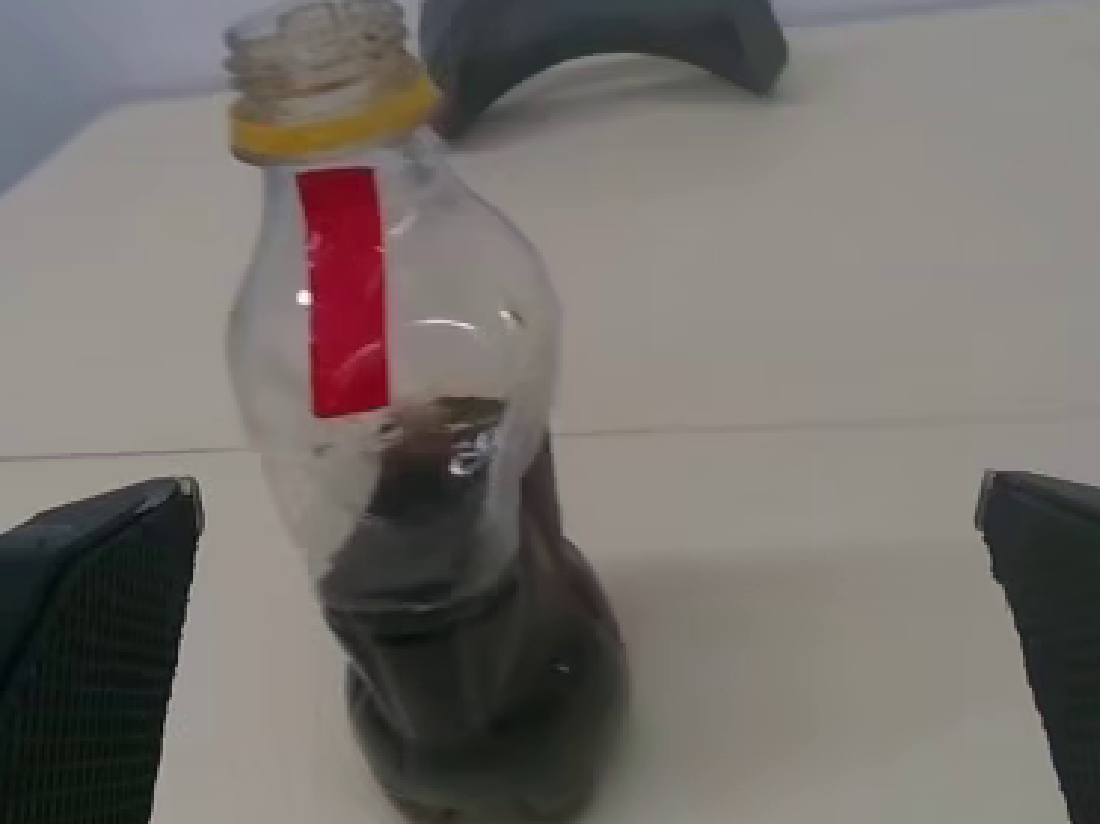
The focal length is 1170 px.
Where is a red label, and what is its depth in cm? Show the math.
Location: (351, 363)
Endpoints: (338, 170), (354, 413)
Apparent size = √((354 - 338)² + (413 - 170)²) = 244 px
True size ≈ 3.5 cm
Distance = focal length × true size / apparent size = 1170 × 3.5 / 244 = 16.8 cm
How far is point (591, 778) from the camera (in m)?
0.225
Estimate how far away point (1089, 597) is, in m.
0.085
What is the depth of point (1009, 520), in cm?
9.8
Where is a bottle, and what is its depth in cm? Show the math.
Location: (395, 309)
Endpoints: (253, 444), (554, 389)
Apparent size = √((554 - 253)² + (444 - 389)²) = 306 px
True size ≈ 4.8 cm
Distance = focal length × true size / apparent size = 1170 × 4.8 / 306 = 18.4 cm
